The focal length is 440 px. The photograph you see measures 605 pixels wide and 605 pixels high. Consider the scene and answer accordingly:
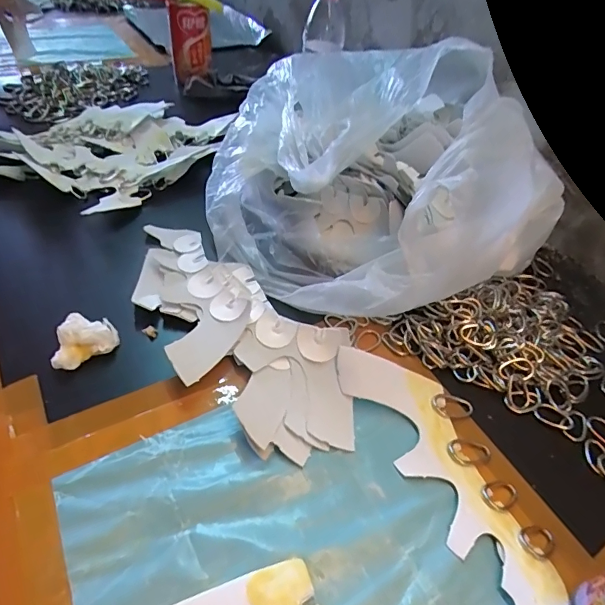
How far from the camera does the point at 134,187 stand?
0.50 metres

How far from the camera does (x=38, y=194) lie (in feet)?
1.61

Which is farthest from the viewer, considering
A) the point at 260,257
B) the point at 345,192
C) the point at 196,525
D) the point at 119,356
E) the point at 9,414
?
the point at 345,192

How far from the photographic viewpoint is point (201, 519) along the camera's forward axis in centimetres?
27.7

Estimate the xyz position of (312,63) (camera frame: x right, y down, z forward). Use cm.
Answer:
(1.2, -28.6, 52.3)

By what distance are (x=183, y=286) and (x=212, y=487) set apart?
0.18 meters

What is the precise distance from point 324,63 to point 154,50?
442mm

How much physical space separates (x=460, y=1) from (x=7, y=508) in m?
0.67

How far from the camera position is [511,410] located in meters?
0.35

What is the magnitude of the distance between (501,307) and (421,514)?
200mm

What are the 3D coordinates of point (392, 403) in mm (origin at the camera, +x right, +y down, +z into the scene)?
(70, 79, 341)

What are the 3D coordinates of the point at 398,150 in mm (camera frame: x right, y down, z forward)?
(109, -172, 496)

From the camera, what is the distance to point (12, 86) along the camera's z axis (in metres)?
0.64

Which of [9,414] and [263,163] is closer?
[9,414]

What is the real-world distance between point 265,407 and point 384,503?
0.346ft

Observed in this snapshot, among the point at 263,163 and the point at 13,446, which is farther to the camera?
the point at 263,163

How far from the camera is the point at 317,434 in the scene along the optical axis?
0.32 meters

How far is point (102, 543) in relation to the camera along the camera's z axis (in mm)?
262

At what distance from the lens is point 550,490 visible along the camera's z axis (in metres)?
0.32

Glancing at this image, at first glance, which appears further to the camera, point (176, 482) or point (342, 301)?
point (342, 301)

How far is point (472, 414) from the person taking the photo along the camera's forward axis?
1.143 feet

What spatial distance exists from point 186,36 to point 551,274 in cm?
64.6

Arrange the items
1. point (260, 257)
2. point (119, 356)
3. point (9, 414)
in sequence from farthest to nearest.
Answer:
1. point (260, 257)
2. point (119, 356)
3. point (9, 414)
